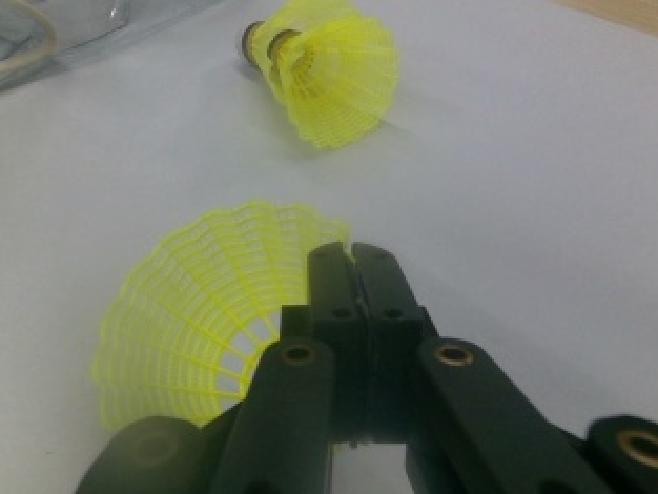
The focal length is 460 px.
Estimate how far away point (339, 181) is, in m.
0.229
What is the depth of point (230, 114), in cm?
26.7
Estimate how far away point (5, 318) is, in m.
0.192
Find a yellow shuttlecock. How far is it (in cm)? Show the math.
Pixel: (320, 49)
Endpoints: (278, 100), (383, 27)
Apparent size = √((383 − 278)² + (100 − 27)²) = 128 px
Physical size ≈ 6.3 cm
Distance from the camera = focal length × physical size ÷ apparent size = 460 × 6.3 ÷ 128 = 22.6 cm
